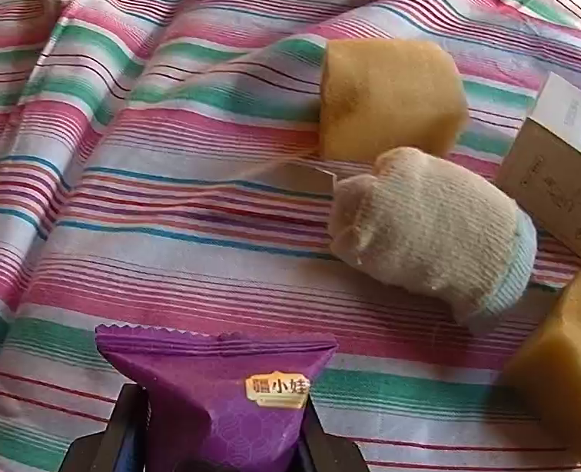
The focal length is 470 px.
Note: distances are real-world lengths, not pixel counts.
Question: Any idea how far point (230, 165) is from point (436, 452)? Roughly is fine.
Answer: 151mm

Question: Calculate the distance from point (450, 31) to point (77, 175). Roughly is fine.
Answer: 260mm

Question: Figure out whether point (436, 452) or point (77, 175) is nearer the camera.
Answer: point (436, 452)

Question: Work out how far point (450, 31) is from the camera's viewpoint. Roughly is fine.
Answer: 296mm

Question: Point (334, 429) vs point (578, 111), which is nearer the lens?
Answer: point (334, 429)

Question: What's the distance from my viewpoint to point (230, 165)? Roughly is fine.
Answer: 217mm

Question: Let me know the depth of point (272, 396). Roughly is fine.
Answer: 86mm

